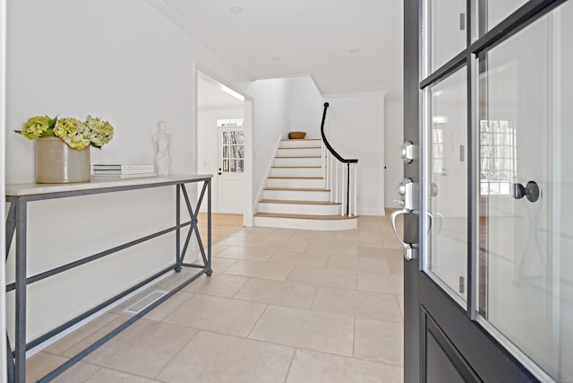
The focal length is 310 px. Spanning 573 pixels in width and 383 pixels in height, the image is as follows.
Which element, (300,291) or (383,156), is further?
(383,156)

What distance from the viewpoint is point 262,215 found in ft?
16.8

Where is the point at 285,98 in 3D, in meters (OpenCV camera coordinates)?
(-0.03, -2.21, 7.27)

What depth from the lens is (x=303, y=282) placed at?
267 centimetres

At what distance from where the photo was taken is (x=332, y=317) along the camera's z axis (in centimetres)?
205

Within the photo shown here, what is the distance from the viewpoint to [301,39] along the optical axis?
3.38 m

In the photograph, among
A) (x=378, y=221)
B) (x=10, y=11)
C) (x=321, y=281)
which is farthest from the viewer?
(x=378, y=221)

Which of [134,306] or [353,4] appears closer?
[134,306]

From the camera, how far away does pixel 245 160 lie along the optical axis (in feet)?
16.3

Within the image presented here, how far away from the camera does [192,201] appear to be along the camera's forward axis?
3.32m

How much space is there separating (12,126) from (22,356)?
1.11 metres

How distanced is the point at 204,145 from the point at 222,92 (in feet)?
5.56

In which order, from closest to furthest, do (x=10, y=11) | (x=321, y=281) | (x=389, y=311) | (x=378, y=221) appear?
(x=10, y=11), (x=389, y=311), (x=321, y=281), (x=378, y=221)

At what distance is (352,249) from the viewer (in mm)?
3711

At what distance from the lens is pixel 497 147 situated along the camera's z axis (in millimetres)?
545

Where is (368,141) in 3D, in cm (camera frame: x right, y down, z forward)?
(169, -104, 633)

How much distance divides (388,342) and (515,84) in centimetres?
164

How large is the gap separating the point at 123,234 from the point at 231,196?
454 cm

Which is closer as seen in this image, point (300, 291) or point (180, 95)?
point (300, 291)

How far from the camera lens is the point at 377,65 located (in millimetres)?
4336

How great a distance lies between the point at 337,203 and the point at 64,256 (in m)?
4.10

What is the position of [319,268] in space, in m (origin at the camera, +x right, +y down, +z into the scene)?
(0.32, 0.76, 3.04)

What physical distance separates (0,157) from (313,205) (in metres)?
4.64
